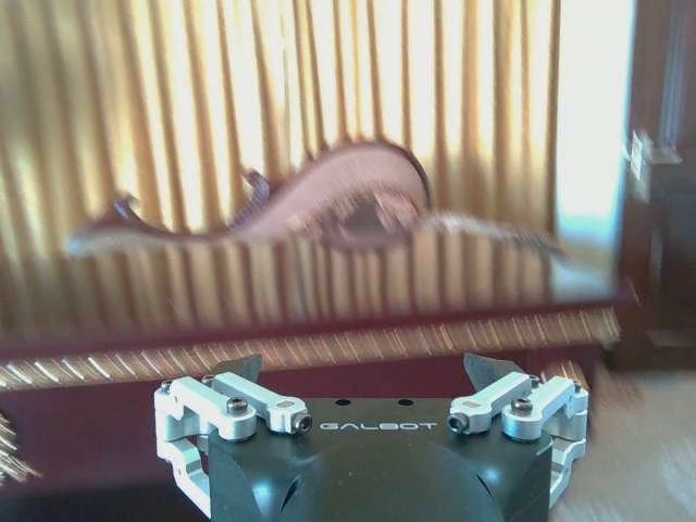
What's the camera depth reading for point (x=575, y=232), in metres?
2.06 meters

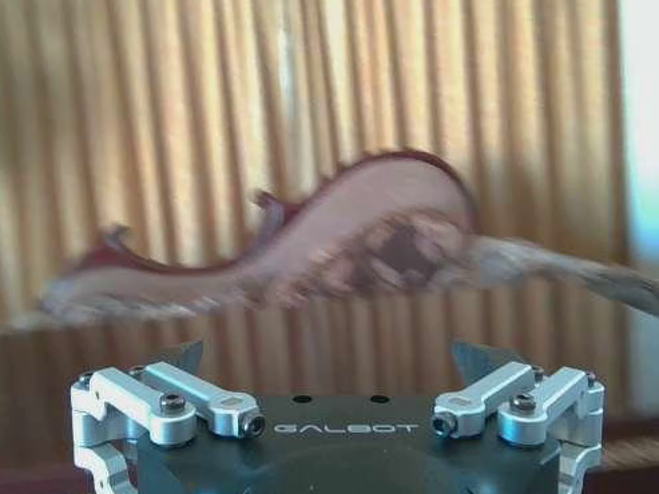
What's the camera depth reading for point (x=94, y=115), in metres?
2.40 meters

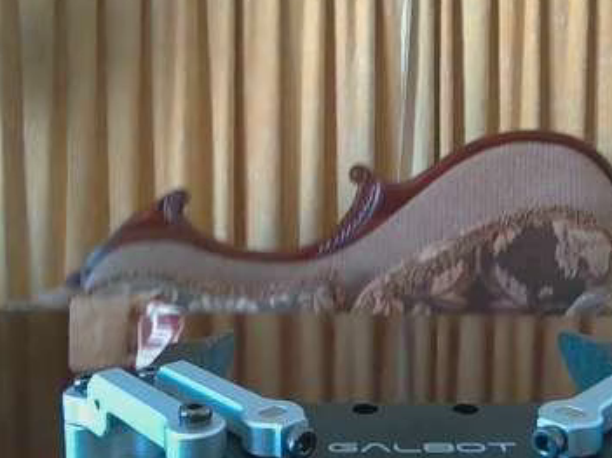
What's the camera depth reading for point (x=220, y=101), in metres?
2.61 meters

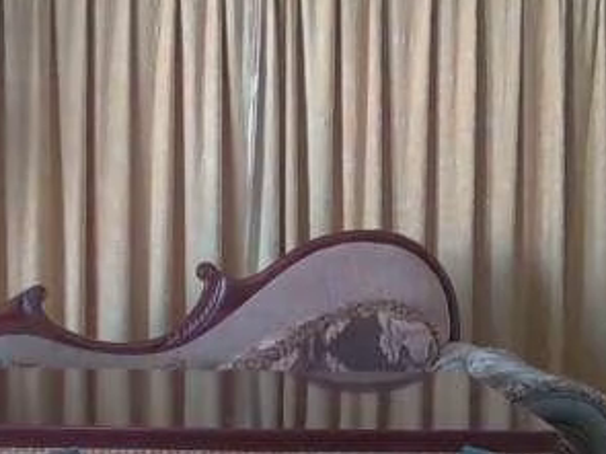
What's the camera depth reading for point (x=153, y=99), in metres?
3.13 meters

